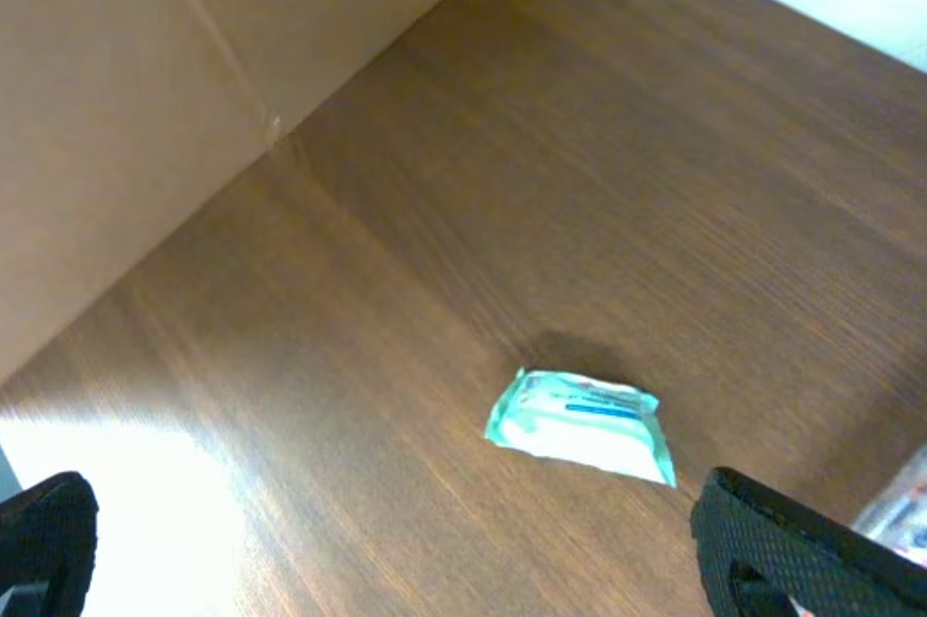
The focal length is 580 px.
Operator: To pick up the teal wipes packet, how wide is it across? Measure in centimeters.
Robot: 5.7 centimetres
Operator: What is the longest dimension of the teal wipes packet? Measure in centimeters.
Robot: 11.3 centimetres
